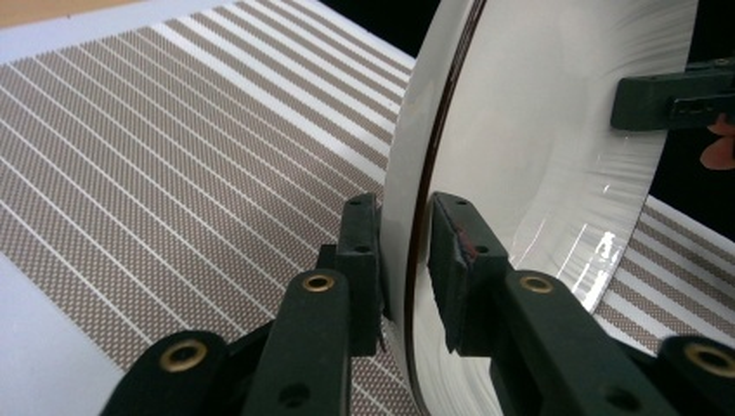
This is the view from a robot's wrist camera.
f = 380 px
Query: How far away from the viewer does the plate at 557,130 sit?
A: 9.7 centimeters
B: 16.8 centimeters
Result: B
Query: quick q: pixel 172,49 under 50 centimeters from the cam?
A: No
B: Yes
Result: B
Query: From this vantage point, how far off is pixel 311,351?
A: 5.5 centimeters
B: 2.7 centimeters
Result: A
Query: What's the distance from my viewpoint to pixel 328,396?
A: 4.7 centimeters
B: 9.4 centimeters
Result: A
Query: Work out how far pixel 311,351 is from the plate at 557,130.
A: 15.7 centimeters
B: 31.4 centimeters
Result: A
